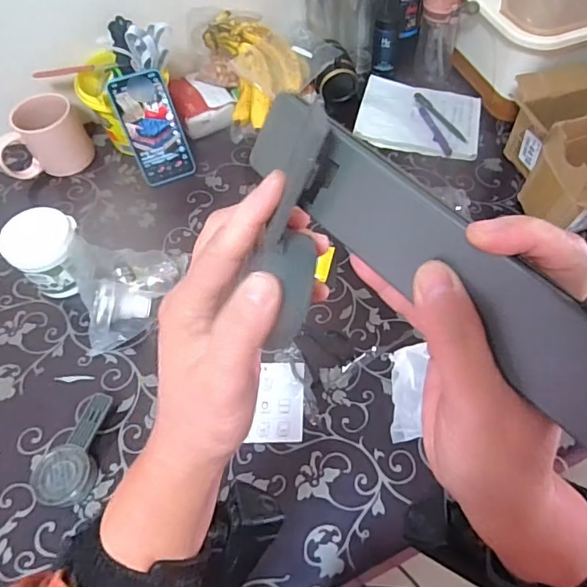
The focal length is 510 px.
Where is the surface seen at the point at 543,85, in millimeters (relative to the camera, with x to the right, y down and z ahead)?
(385, -320, 717)

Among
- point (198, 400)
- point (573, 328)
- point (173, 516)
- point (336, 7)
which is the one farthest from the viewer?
point (336, 7)

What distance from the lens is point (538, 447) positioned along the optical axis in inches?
7.42

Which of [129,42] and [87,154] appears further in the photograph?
[87,154]

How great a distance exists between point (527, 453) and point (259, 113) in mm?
683

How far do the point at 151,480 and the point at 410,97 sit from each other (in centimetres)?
78.8

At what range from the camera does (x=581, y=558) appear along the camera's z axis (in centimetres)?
20.8

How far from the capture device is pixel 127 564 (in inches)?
10.07

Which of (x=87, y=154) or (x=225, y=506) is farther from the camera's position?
(x=87, y=154)

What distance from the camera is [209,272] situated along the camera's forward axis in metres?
0.228

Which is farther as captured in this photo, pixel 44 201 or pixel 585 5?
pixel 44 201

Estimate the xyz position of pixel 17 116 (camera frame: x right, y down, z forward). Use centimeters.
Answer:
(-41.6, -27.3, 79.2)

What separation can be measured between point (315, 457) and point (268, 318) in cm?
43.7

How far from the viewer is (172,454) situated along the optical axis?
0.250 meters

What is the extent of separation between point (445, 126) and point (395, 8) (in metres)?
0.217

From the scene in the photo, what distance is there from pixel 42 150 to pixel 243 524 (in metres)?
0.743

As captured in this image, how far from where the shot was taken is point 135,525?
0.256m

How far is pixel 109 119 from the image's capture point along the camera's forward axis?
79.0 cm

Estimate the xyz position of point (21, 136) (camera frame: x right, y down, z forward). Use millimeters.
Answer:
(-407, -240, 790)

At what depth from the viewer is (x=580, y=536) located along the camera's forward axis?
209 millimetres

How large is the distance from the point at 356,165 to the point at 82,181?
2.473ft

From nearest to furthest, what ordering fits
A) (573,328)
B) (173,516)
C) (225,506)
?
1. (573,328)
2. (173,516)
3. (225,506)

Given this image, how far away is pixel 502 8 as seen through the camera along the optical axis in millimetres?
707
